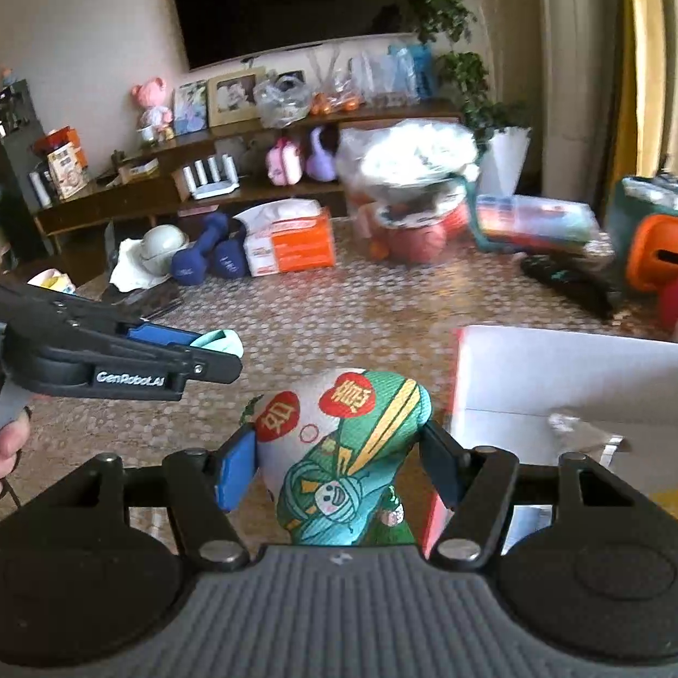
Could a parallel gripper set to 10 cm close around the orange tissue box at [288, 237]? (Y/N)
N.

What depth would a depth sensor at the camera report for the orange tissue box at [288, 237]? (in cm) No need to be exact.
The camera depth at the orange tissue box at [288, 237] is 60 cm.

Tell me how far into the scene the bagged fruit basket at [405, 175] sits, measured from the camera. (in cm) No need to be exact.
Looking through the camera, the bagged fruit basket at [405, 175] is about 50 cm away.

